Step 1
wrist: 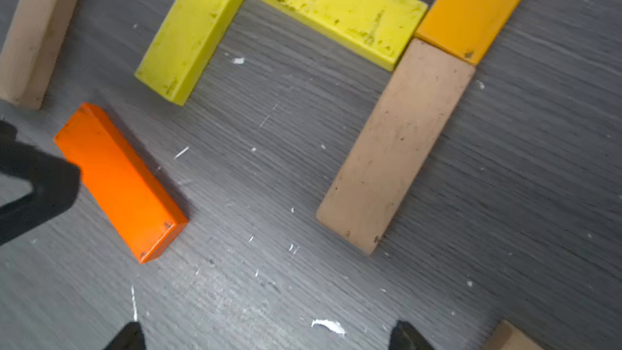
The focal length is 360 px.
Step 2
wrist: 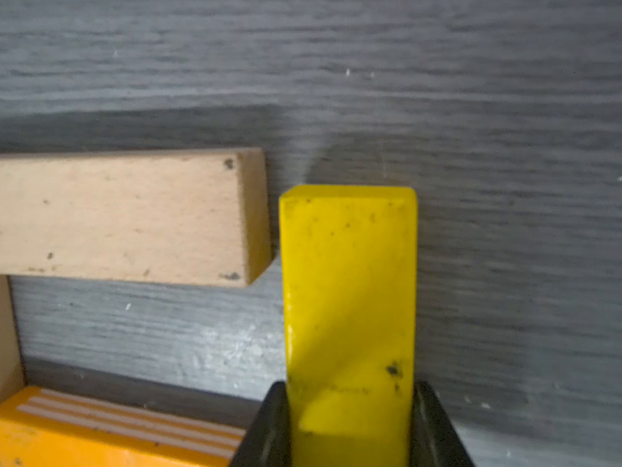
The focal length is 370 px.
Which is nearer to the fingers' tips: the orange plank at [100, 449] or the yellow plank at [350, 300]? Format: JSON {"answer": "yellow plank"}
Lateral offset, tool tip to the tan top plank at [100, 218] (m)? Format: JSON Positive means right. {"right_m": -0.065}
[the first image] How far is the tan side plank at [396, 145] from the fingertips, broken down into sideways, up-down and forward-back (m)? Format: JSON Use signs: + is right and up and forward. {"right_m": 0.051, "up_m": 0.014, "forward_m": 0.076}
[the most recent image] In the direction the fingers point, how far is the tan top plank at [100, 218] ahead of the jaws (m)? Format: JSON {"answer_m": 0.016}
